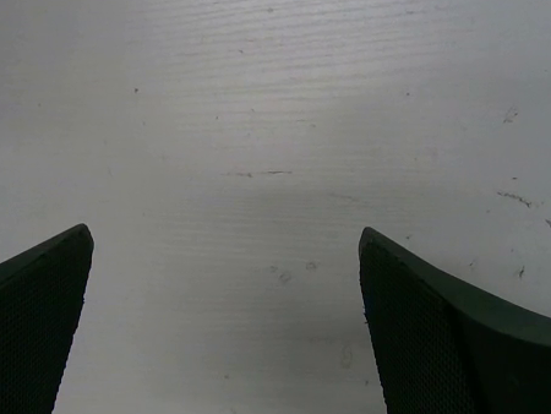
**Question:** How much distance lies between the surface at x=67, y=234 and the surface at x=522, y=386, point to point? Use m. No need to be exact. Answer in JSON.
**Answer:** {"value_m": 0.11}

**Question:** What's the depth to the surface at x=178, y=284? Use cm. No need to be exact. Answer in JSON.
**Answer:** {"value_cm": 27}

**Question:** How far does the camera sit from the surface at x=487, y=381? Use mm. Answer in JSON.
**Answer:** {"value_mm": 73}

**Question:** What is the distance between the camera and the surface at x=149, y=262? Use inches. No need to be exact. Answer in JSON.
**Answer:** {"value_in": 11}

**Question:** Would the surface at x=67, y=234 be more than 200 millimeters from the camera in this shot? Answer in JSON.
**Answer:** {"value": false}

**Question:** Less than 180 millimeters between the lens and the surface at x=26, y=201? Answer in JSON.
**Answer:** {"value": false}

